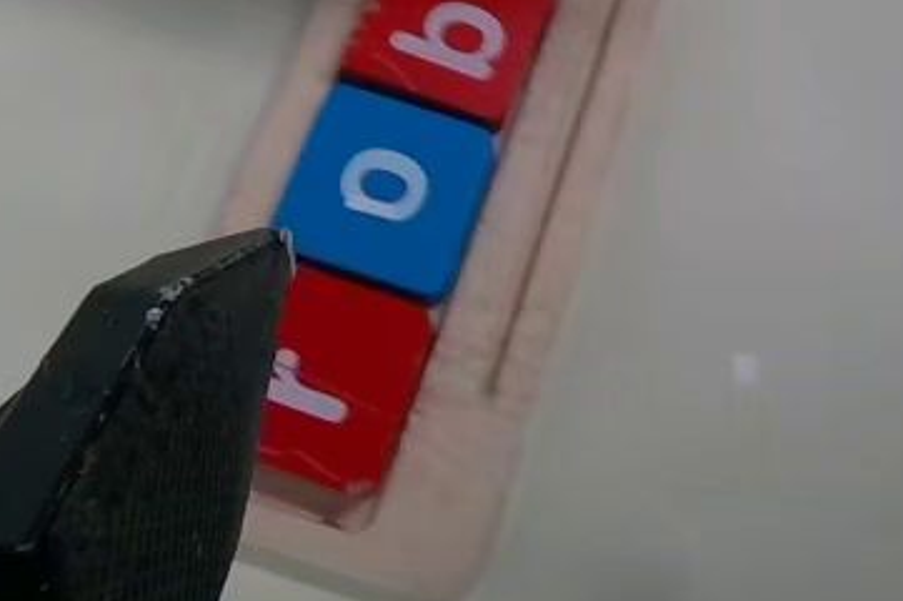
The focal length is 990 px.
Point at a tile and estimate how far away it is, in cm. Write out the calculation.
Pixel: (386, 189)
Opposite edges: (297, 158), (474, 221)
Size in the image = sqrt((474 - 297)^2 + (221 - 158)^2) = 188 px
Real size: about 3.1 cm
Depth = focal length * real size / size in the image = 990 * 3.1 / 188 = 16.3 cm
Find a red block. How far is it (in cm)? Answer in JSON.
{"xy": [448, 33], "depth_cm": 17.4}
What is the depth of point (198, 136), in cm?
17.0
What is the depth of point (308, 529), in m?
0.151
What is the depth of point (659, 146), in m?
0.179
